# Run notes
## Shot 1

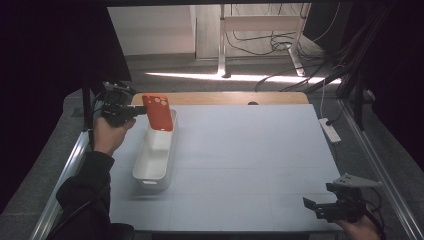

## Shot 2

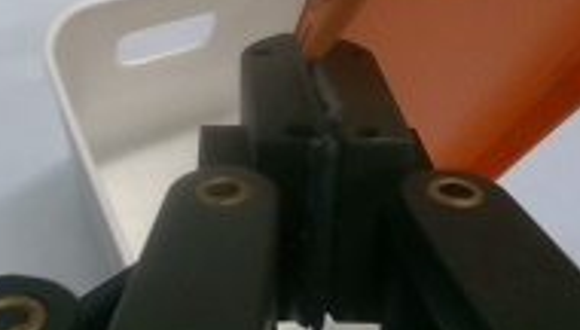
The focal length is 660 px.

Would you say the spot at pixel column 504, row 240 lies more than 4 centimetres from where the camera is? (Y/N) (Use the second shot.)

Y.

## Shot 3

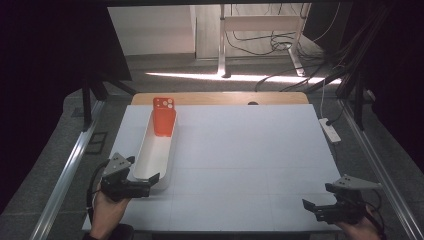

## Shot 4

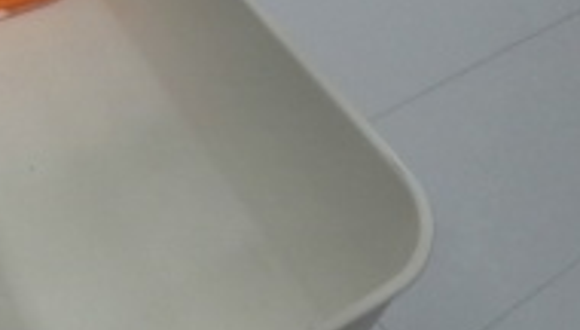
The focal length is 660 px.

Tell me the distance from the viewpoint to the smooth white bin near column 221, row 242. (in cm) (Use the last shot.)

23.9

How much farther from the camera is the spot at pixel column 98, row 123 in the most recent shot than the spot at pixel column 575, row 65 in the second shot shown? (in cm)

8.9

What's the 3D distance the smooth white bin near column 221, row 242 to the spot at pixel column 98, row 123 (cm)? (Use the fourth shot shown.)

7.3

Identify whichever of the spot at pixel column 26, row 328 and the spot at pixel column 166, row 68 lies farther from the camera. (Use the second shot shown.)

spot at pixel column 166, row 68

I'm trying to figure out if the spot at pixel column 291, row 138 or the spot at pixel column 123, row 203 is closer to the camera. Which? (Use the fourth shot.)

spot at pixel column 291, row 138

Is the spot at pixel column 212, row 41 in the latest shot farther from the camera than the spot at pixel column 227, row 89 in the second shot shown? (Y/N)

N.

